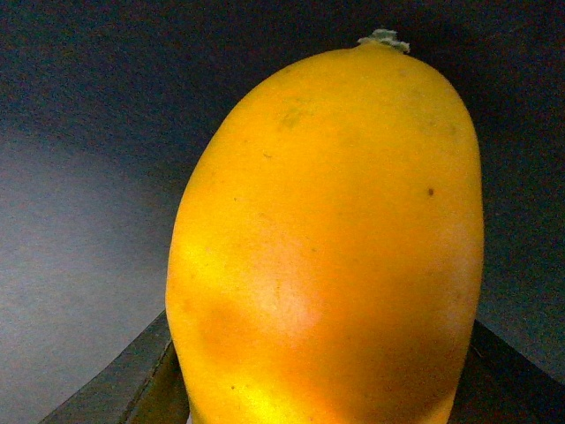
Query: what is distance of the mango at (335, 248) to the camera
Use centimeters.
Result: 6 centimeters.
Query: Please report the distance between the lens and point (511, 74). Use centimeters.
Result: 12 centimeters.
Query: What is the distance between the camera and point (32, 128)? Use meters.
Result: 0.10 meters.
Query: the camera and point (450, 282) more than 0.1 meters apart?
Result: No.
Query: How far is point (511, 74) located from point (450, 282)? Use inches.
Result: 4 inches.
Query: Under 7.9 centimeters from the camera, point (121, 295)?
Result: No.
